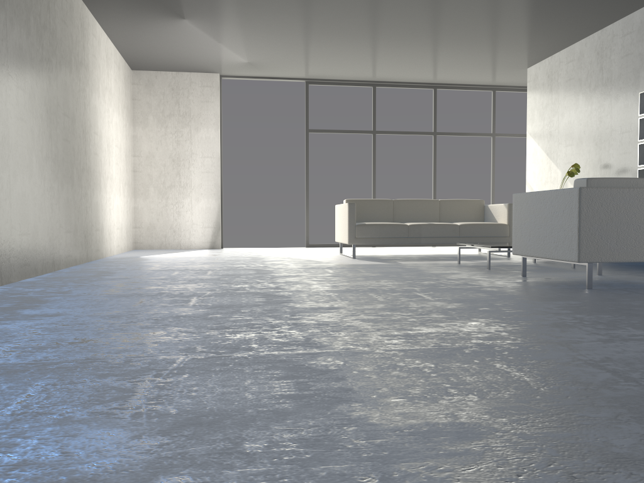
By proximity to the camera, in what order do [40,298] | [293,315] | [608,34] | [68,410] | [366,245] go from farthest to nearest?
[366,245] > [608,34] > [40,298] > [293,315] > [68,410]

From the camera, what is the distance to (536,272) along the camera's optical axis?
14.1 ft

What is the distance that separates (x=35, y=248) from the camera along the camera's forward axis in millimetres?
4044

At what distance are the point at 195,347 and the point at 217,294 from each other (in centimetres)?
128

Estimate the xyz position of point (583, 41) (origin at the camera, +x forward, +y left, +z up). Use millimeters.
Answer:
(6442, -3026, 2314)

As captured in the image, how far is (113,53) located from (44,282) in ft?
12.9

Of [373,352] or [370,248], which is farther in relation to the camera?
[370,248]

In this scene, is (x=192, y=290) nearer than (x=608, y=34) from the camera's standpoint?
Yes

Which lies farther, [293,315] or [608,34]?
[608,34]

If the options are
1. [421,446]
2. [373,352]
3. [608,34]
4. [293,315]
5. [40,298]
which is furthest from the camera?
[608,34]

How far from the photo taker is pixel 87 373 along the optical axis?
1.47m

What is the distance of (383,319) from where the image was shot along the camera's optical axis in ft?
7.46

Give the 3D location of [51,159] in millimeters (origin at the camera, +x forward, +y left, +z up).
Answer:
(4412, 2137, 649)

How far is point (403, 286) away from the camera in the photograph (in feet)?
11.2

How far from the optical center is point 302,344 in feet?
5.94

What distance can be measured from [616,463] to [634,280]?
3.21 m

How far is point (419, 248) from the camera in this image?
8181 millimetres

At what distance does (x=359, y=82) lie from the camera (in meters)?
8.34

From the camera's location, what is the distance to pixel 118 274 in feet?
13.8

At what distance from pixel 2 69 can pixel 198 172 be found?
4439 millimetres

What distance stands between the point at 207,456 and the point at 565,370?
1.00m

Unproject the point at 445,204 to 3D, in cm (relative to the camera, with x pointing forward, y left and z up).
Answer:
(663, -147, 44)

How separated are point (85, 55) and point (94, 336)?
436 cm
